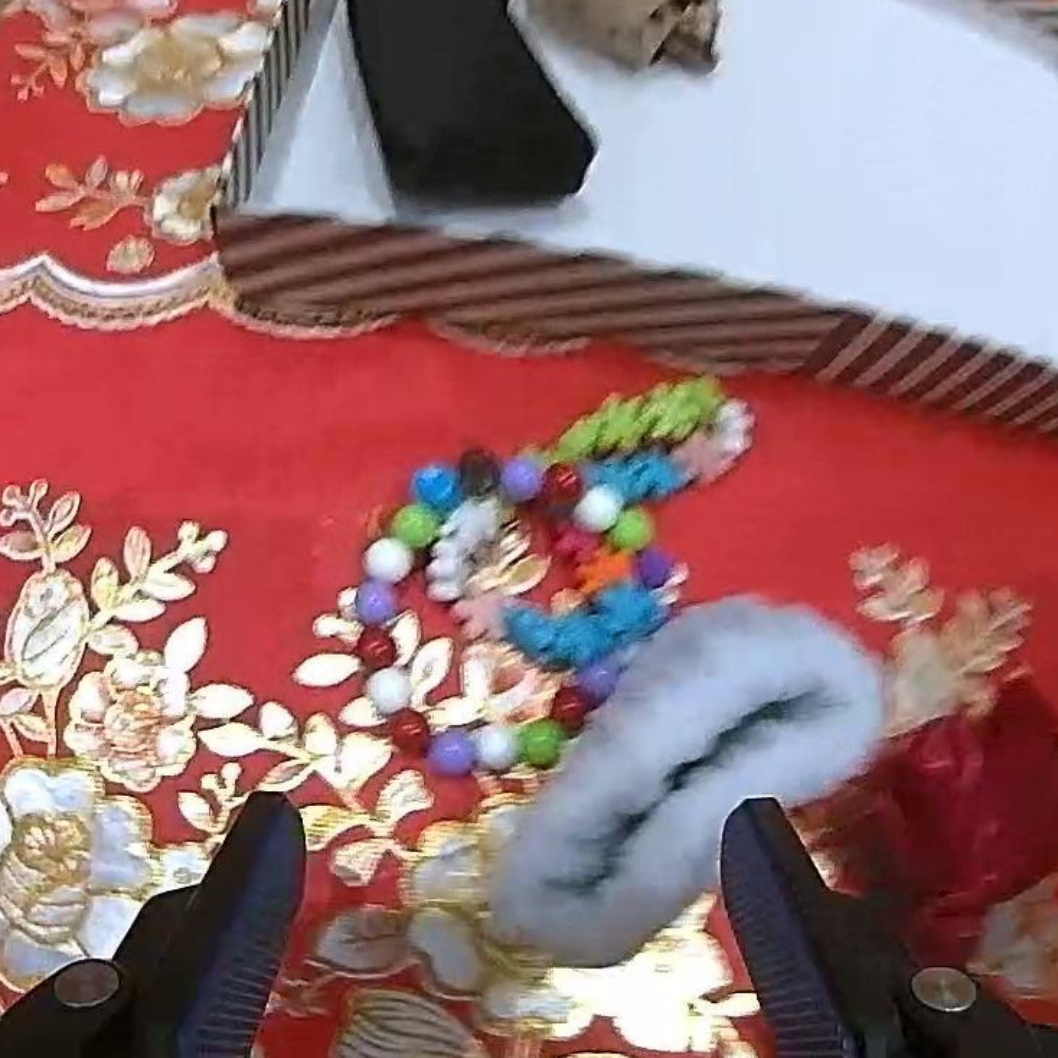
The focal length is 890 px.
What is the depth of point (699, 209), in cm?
23.5
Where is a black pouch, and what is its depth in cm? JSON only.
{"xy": [467, 82], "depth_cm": 19.5}
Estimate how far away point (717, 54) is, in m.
0.258
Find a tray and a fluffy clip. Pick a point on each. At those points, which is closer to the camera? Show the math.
Tray: pixel (753, 335), depth ≈ 20.4 cm
Fluffy clip: pixel (688, 767), depth ≈ 15.1 cm
Compare the depths: 15.1 < 20.4
Answer: fluffy clip
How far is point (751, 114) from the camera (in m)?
0.251
